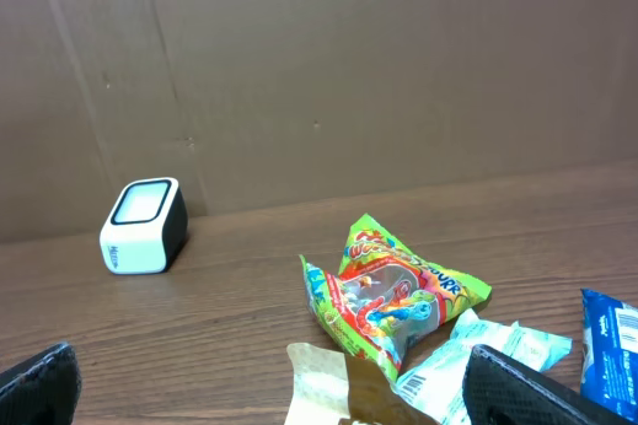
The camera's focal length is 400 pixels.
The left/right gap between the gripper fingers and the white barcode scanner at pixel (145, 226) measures 15.9 cm left.
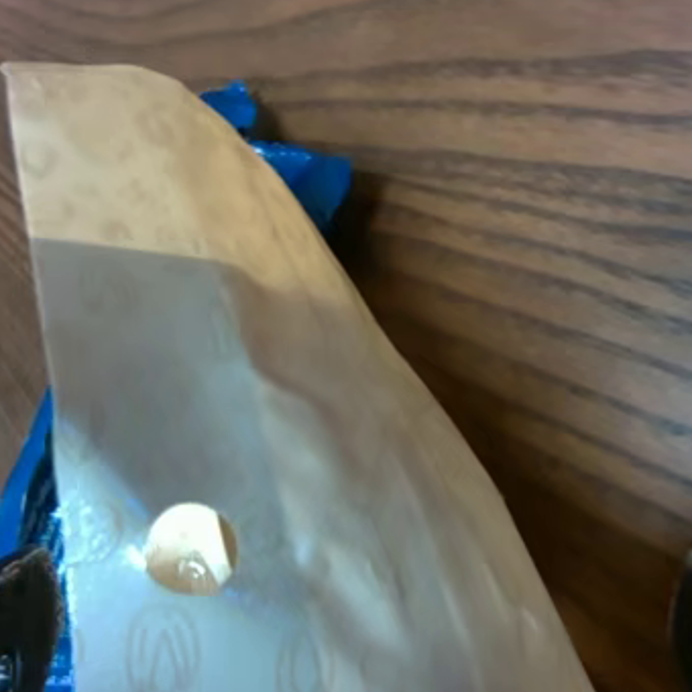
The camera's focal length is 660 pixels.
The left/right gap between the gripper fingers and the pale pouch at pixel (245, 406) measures 1.3 cm left.
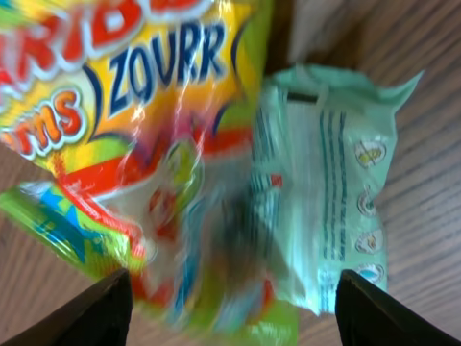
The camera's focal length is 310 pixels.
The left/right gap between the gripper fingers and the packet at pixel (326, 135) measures 3.2 cm right.
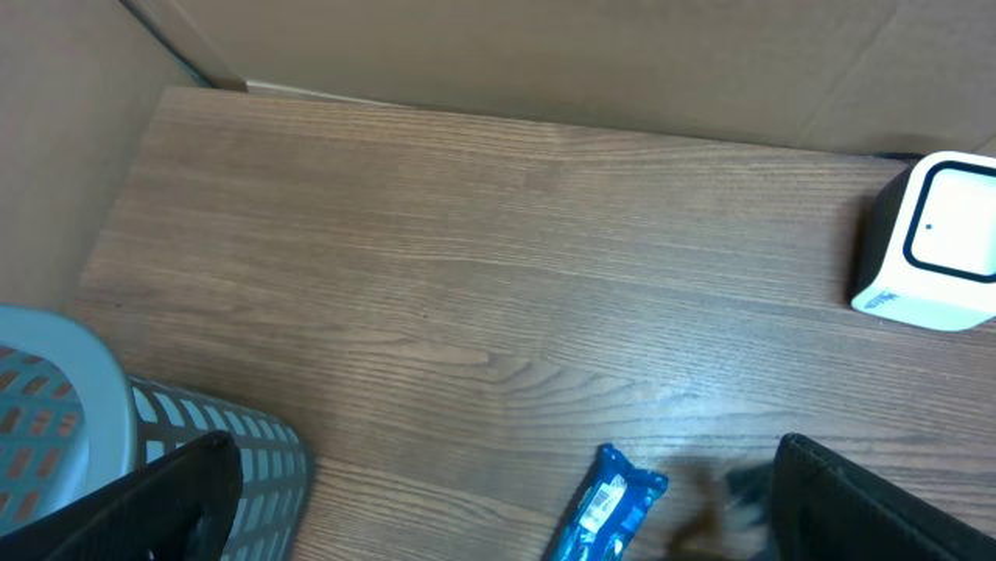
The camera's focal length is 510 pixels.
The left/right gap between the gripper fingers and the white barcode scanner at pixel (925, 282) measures 33.0 cm right.
